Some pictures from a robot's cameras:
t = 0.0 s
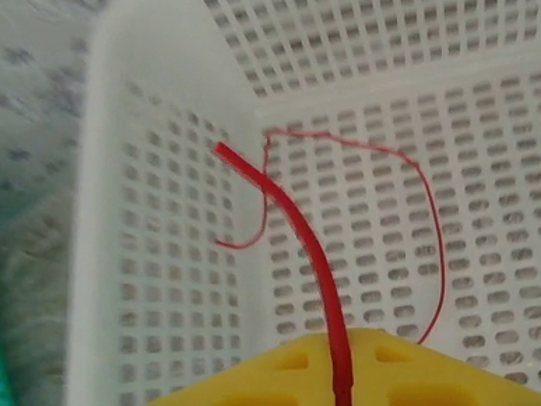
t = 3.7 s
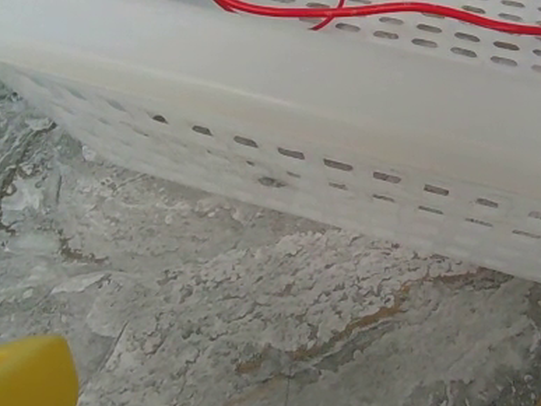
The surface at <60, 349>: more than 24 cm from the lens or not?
no

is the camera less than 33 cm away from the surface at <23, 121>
yes

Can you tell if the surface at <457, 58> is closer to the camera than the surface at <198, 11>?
no

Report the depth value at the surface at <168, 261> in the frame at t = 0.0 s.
It's 25.8 cm away.

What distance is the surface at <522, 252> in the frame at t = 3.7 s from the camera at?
Roughly 13.1 cm.

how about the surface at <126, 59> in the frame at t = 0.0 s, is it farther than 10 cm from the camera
yes

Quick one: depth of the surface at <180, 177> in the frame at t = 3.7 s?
I'd say 17.3 cm.

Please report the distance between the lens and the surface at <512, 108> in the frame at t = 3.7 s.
Its depth is about 6.0 cm.

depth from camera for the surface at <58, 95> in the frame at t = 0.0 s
I'd estimate 34.7 cm.

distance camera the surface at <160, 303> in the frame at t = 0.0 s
I'd say 24.9 cm.

